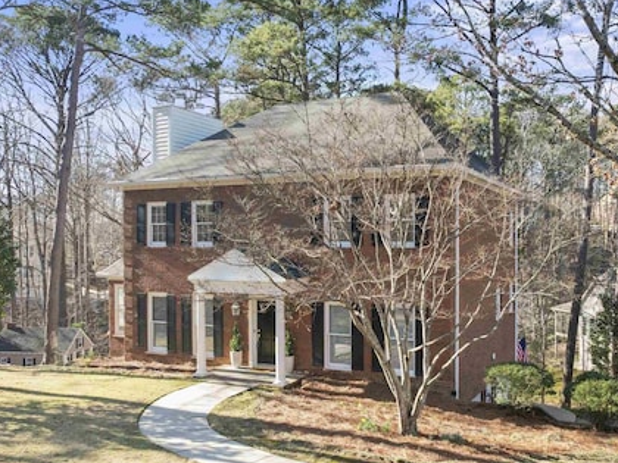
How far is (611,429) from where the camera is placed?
11.6 m

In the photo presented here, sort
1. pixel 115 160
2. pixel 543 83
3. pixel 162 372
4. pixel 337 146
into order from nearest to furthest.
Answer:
pixel 543 83 → pixel 337 146 → pixel 162 372 → pixel 115 160

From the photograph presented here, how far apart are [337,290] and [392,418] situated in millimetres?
2868

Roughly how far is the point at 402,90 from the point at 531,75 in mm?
10912

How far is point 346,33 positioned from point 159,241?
41.3ft

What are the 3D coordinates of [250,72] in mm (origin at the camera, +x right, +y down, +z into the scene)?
(-2362, -6629, 24316)

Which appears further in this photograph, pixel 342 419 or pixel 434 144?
pixel 434 144

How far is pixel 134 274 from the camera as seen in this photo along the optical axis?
1676cm

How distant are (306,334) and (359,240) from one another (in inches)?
133

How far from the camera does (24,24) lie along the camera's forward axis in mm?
21311

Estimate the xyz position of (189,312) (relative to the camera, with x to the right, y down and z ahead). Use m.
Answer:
(-3.30, 2.27, 15.98)

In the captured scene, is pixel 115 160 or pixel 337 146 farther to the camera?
pixel 115 160

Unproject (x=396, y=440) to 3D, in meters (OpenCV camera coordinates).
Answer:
(1.46, 3.48, 9.10)

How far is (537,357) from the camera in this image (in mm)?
26296

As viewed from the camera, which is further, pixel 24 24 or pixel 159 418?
pixel 24 24

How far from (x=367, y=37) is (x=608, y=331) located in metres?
14.3

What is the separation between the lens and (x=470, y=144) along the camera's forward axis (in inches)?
484

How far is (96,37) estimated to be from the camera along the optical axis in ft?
70.2

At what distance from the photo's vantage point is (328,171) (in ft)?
36.0

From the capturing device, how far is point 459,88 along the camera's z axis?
21.5m

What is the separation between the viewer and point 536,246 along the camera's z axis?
609 inches

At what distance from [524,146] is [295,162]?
10.7 metres

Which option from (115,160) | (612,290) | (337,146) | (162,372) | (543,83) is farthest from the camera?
(115,160)
